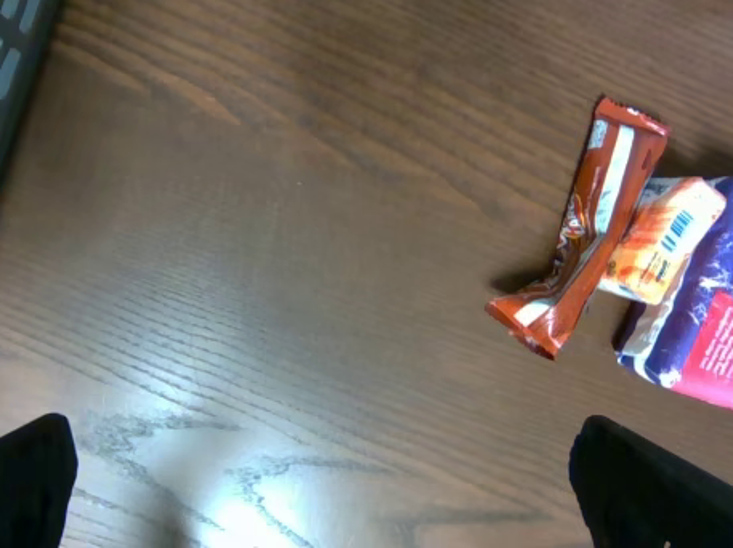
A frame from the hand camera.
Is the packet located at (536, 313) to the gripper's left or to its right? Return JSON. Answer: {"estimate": "right"}
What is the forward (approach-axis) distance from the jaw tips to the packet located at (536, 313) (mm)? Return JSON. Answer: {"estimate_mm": 199}
